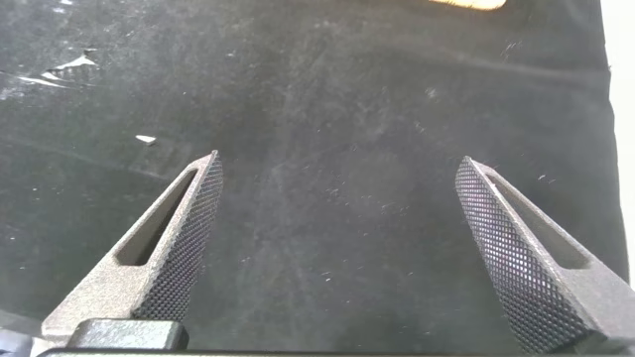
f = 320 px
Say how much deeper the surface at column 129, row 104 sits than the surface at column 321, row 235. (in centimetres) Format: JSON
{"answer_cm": 5.1}
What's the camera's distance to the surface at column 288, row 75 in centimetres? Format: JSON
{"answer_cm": 36.9}
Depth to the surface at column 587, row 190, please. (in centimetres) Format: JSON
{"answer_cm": 31.8}
